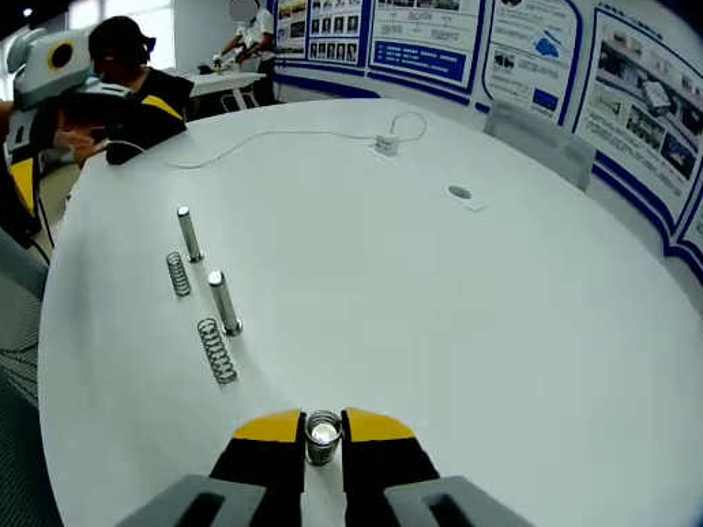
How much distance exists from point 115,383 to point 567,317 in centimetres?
44.2

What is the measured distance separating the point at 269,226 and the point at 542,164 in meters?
0.929

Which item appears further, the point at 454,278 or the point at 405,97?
the point at 405,97

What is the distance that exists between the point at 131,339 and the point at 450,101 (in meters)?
2.489

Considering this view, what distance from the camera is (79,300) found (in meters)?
0.194

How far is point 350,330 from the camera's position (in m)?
0.221

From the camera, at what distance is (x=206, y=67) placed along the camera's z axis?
2368 millimetres

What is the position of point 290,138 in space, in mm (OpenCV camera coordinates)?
(-121, -261, 547)

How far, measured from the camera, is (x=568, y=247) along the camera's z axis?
377 mm

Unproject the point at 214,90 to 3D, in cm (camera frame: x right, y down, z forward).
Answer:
(-97.2, -130.1, 167.1)

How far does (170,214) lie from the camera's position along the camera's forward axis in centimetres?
31.4

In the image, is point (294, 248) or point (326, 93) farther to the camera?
point (326, 93)

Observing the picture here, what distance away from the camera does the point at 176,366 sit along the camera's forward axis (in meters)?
0.173

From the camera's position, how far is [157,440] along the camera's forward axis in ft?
0.423

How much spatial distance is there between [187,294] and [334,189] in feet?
0.794

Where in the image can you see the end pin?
[320,439]

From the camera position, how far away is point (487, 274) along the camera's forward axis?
294mm

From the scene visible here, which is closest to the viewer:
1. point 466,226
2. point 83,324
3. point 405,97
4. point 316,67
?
point 83,324
